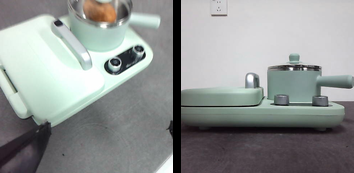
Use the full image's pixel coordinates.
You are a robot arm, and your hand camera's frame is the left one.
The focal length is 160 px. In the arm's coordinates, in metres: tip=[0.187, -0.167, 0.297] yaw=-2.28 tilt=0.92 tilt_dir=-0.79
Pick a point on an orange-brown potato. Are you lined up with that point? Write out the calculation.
Orange-brown potato: at (100, 12)
Spot straight below the gripper: (97, 167)
Offset right in the picture ≈ -0.014 m
Offset up in the picture ≈ 0.313 m
Picture right, in the arm's axes = (cos(yaw), sin(yaw)) = (cos(-2.28), sin(-2.28)) = (-0.651, -0.759)
Picture up, in the arm's axes = (-sin(yaw), cos(yaw)) = (0.759, -0.651)
Move = offset right × picture right + offset up × picture up = -0.014 × (-0.651, -0.759) + 0.313 × (0.759, -0.651) = (0.247, -0.193) m
New position = tip + move = (0.187, -0.167) + (0.247, -0.193) = (0.434, -0.360) m
Length of the move = √(0.247² + (-0.193)²) = 0.313 m
Lined up (within 0.02 m)? 0.313 ≥ 0.02, so no
